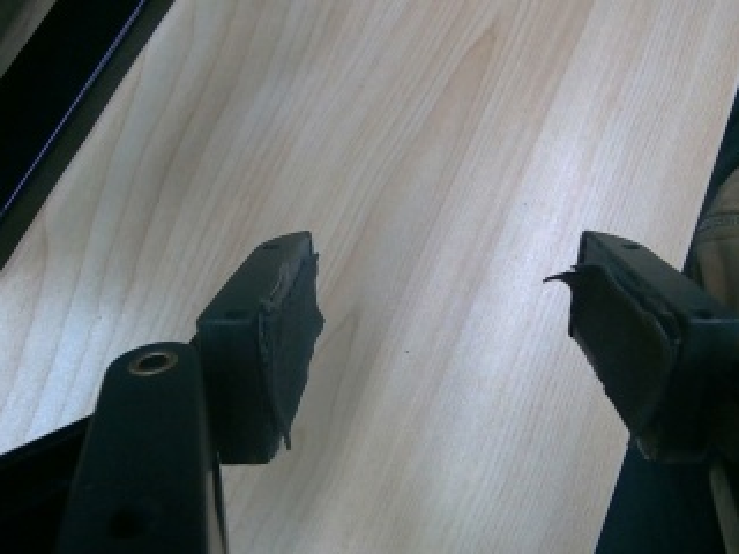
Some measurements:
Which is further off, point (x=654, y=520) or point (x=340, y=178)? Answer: point (x=654, y=520)
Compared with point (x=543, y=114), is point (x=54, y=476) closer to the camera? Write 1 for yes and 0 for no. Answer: 1
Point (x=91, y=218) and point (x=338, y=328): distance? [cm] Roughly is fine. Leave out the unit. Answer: 10
